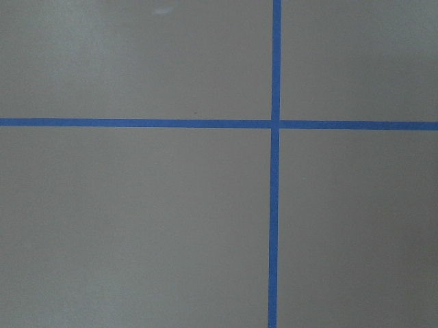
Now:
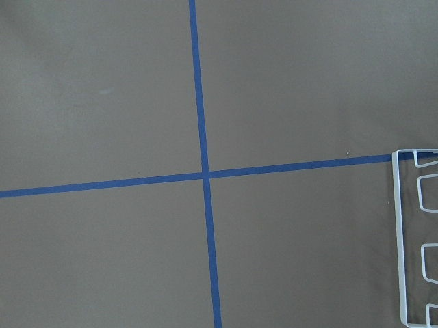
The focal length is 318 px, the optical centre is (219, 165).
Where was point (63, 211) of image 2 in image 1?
[104, 149]
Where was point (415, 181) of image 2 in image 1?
out of view
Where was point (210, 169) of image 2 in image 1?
[281, 118]
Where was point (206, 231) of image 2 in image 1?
[269, 190]
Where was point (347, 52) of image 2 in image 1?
out of view
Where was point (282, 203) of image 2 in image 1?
[363, 167]
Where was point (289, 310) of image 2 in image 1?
[357, 289]
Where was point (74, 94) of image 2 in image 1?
[125, 11]
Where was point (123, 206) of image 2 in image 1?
[174, 150]
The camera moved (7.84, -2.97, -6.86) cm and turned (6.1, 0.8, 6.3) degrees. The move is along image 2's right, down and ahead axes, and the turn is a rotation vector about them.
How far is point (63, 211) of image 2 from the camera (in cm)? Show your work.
Match in image 1: (104, 149)
Lens distortion: small
Without the rotation = (104, 149) rotated by (-6.1, -0.8, -6.3) degrees = (99, 196)
Parallax in x = 99 - 63 = 36 px
Pixels from centre = 99 - 219 = -120 px
Depth = (focal length * move right - pixels from centre * move ahead) / parallax = (318 * 7.84 - (-120) * (-6.86)) / 36 = (2493.12 - 823.2) / 36 = 1669.92 / 36 = 46.4 cm
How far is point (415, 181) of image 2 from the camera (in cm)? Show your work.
Match in image 1: out of view, so can't triangulate
Estimated depth ≈ 43.3 cm
